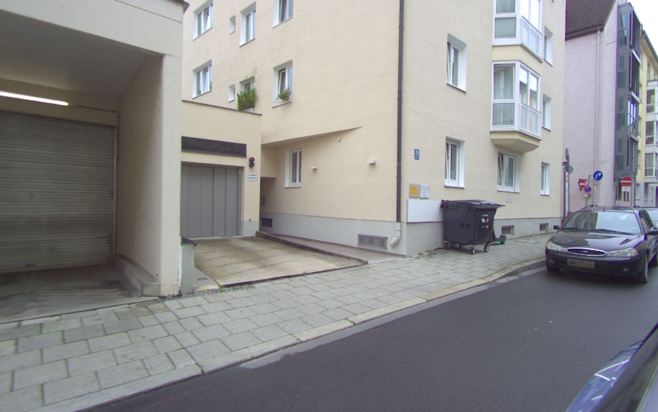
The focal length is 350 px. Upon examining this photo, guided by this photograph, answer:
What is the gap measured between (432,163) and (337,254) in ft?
11.5

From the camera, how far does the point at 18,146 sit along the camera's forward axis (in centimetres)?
735

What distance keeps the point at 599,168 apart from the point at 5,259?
88.9 feet

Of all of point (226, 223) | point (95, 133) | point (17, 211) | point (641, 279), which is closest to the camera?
point (641, 279)

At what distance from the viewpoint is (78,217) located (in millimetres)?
8046

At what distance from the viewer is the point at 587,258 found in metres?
6.94

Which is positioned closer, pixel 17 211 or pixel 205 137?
pixel 17 211

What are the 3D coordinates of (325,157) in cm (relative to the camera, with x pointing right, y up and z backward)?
(-10, 146, -1098)

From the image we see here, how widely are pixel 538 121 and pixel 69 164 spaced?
1434 cm

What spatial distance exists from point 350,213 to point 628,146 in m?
23.1

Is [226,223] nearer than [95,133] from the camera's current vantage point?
No

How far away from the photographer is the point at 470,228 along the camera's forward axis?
29.3ft

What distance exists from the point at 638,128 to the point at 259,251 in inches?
1149

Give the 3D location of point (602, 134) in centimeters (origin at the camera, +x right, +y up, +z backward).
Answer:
(1648, 411, -2097)

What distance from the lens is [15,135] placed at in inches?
287

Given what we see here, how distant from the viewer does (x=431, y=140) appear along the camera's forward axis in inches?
361

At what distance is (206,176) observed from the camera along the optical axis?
35.2ft

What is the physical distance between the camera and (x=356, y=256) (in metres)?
7.84

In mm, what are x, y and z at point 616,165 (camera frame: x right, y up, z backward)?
(18906, 2573, -22911)

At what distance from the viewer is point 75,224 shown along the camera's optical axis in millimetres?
8026

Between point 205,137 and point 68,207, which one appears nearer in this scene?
point 68,207

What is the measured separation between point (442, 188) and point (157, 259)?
24.0 ft

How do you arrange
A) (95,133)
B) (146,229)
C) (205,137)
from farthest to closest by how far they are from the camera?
(205,137), (146,229), (95,133)
